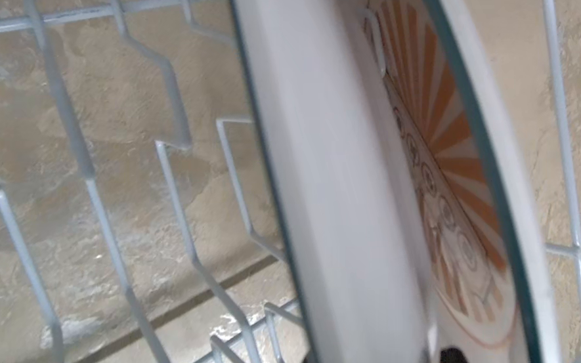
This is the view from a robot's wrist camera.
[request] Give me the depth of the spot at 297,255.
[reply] Maybe 6.4 cm.
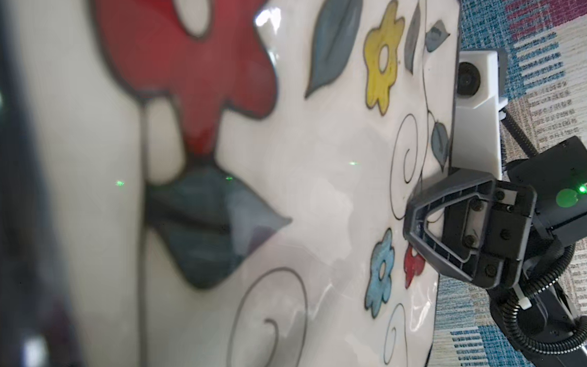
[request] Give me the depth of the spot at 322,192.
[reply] Maybe 9.1 cm.
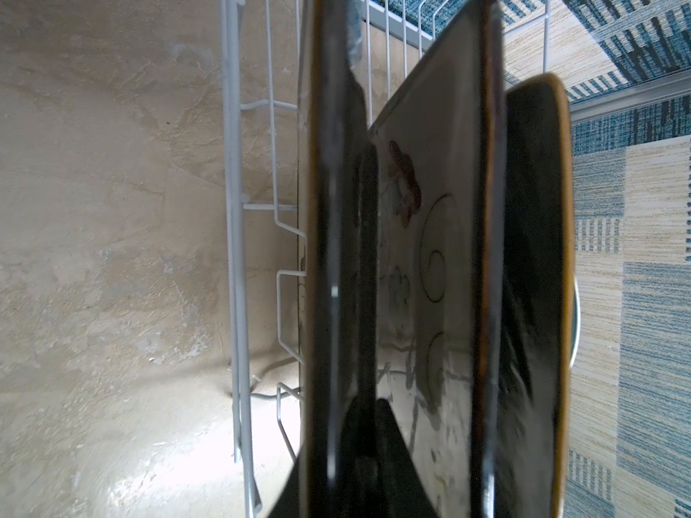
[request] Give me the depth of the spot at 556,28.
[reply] Maybe 38.1 cm.
